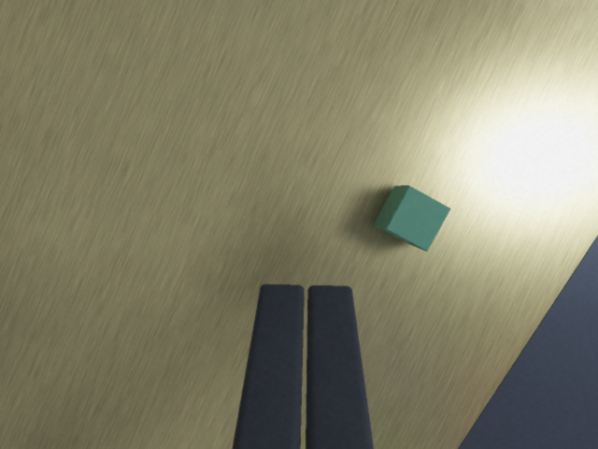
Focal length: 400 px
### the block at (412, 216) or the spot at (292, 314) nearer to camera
The spot at (292, 314).

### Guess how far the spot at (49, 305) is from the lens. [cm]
19.6 centimeters.

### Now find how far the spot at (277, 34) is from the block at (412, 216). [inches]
4.3 inches.

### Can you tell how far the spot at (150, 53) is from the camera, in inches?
7.4 inches.

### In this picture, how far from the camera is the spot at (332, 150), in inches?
7.8 inches.

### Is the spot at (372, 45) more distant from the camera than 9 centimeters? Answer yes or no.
Yes.

